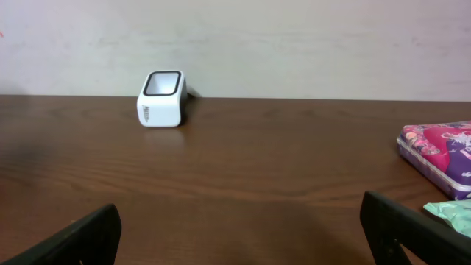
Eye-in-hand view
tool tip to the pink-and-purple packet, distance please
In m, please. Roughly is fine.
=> 0.37 metres
